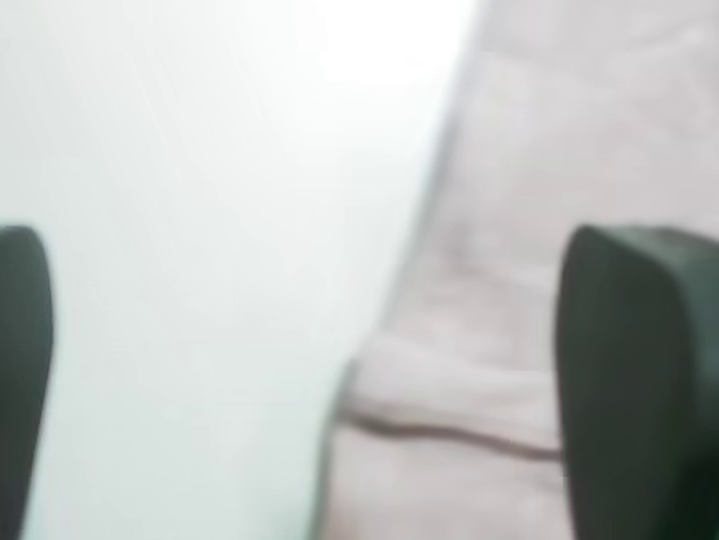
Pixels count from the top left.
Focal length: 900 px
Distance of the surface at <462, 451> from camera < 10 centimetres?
No
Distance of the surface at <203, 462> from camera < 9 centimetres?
No
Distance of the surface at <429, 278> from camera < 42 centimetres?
Yes
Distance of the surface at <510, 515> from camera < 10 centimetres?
No
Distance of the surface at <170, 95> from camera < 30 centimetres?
Yes
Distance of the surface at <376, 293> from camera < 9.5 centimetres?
No
